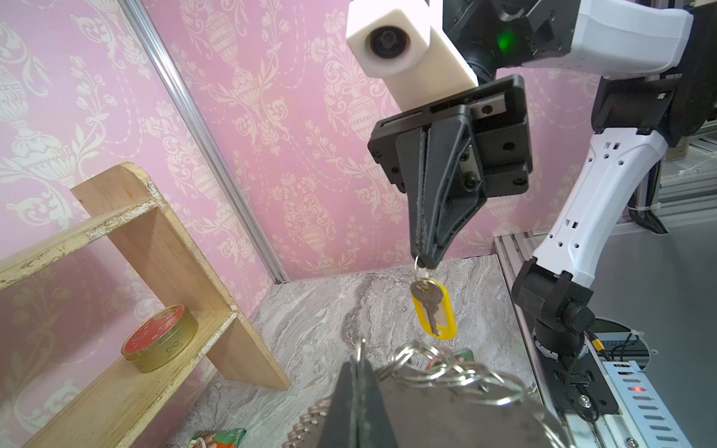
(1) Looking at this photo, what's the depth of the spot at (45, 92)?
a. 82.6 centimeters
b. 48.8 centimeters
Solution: b
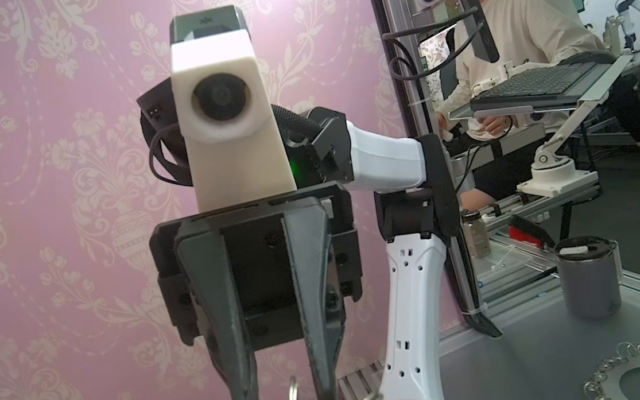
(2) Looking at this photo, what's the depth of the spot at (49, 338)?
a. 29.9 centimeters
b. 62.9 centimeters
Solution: b
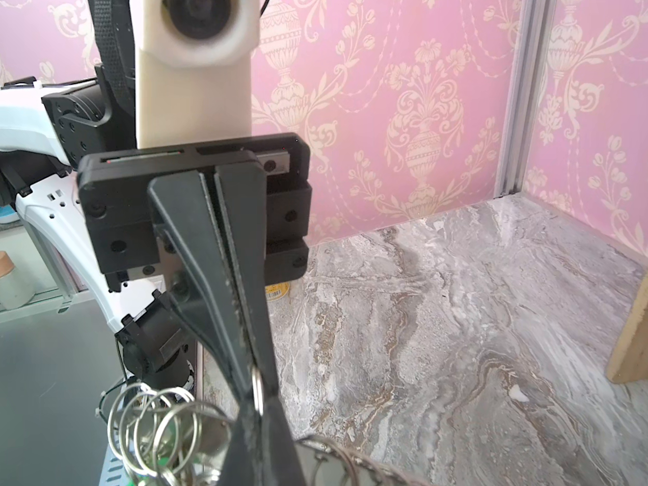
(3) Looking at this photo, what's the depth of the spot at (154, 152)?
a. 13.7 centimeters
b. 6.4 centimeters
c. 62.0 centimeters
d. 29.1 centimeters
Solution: a
